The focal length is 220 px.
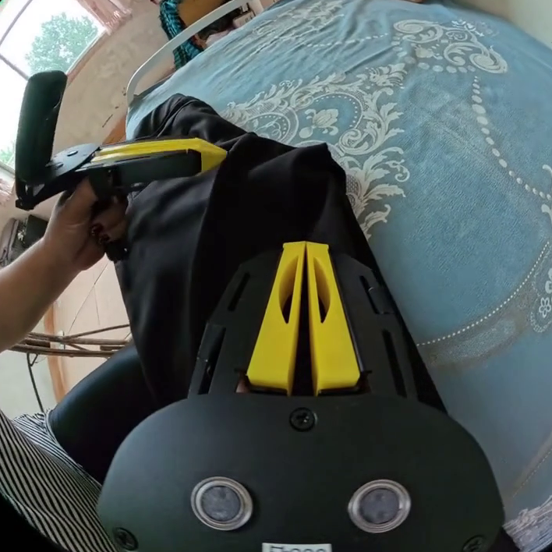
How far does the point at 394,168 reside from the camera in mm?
216

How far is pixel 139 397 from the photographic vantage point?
28.3 centimetres

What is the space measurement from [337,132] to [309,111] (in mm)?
74

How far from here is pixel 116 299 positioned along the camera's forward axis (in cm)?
151.6

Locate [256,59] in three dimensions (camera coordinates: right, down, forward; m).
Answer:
(-0.070, -0.525, 0.375)

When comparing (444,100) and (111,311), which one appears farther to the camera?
(111,311)

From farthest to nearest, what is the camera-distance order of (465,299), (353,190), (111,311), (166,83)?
(111,311)
(166,83)
(353,190)
(465,299)

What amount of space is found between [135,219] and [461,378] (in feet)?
1.637

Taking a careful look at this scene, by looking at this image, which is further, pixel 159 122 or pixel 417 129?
pixel 159 122

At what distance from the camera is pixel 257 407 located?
53 millimetres

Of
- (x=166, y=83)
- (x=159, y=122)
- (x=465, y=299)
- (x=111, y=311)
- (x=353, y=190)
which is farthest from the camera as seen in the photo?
(x=111, y=311)

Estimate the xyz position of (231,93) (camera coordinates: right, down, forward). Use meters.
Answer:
(-0.110, -0.389, 0.372)

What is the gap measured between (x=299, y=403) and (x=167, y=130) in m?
0.475

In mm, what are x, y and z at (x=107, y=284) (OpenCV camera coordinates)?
(-1464, 114, 1621)

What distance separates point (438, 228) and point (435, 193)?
43 mm

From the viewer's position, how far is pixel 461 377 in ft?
0.514

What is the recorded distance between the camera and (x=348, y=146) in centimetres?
24.6

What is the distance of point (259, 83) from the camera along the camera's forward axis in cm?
34.4

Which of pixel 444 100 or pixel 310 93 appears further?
pixel 310 93

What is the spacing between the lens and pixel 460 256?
17.5cm

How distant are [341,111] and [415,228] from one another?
21.1 centimetres

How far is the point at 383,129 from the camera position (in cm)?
22.7

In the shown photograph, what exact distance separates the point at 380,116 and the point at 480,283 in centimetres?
25.4
